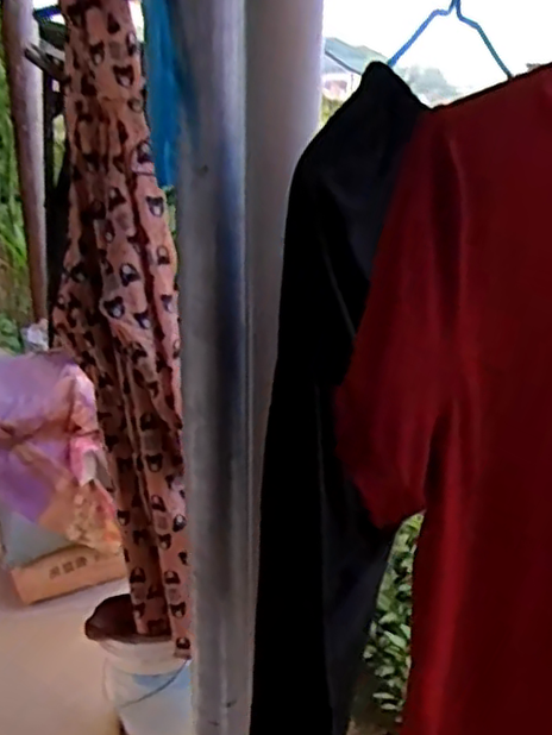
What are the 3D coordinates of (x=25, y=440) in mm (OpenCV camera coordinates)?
(-748, 222, 2298)

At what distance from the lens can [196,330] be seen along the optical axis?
2.718 ft

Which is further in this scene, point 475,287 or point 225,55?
point 225,55

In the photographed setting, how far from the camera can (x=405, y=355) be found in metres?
0.440

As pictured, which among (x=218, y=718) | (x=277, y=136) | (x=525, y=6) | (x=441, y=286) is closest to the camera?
(x=441, y=286)

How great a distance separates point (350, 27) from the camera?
86.4 cm

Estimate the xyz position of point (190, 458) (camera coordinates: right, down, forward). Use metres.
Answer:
(-0.094, 0.102, 0.847)

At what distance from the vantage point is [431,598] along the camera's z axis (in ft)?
1.645

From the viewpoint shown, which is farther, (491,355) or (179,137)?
(179,137)

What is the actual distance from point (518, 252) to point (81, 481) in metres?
1.985

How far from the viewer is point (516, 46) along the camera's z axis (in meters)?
0.729

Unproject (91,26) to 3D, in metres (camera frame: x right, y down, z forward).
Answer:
(-0.306, -0.561, 1.359)

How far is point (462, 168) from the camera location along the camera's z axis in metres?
0.425

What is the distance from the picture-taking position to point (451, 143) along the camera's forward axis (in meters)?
0.419

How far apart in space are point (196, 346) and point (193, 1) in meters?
0.319

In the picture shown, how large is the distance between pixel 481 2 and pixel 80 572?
2.042 m

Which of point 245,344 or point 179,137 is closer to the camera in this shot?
point 179,137

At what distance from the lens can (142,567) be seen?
1588mm

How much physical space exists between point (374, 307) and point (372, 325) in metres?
0.010

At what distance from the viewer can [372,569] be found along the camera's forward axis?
69.2 centimetres

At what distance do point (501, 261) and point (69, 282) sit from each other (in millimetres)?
1163

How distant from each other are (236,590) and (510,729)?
0.415 metres

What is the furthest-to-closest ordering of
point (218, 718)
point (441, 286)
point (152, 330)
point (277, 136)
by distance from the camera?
point (152, 330), point (218, 718), point (277, 136), point (441, 286)
